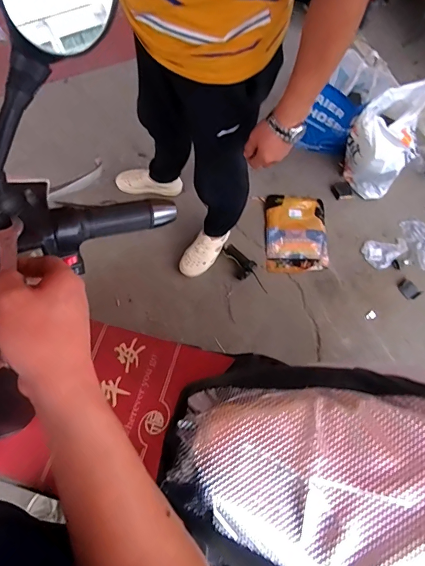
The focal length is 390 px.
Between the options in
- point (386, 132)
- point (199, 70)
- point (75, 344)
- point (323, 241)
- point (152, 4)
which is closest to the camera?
point (75, 344)

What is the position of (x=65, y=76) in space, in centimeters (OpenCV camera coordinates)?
(-59.0, -83.0, 156.6)

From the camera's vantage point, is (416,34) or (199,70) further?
(416,34)

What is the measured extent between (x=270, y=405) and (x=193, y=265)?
2.845ft

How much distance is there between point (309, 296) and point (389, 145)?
551mm

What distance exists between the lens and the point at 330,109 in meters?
1.30

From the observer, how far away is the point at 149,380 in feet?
3.03

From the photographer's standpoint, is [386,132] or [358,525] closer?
[358,525]

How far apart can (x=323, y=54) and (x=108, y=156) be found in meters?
1.13

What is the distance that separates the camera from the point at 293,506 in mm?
492

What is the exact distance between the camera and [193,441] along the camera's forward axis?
20.73 inches

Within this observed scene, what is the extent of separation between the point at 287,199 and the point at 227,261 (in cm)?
33.0

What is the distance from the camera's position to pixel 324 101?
129.0 cm

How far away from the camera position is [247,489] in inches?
20.01

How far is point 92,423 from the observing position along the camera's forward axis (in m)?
0.26

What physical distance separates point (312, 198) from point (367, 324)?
505 mm

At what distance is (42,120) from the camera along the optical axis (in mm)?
1431

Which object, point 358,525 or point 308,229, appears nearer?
point 358,525

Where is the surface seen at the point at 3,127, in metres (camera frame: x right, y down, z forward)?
(-0.166, -0.124, 0.311)

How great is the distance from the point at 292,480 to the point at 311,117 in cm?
121.7

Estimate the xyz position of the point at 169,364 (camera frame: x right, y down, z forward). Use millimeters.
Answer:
(-103, 197, 941)

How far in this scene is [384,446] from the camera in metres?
0.51

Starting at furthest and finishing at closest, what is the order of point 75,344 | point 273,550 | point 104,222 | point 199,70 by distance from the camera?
point 199,70 → point 273,550 → point 104,222 → point 75,344
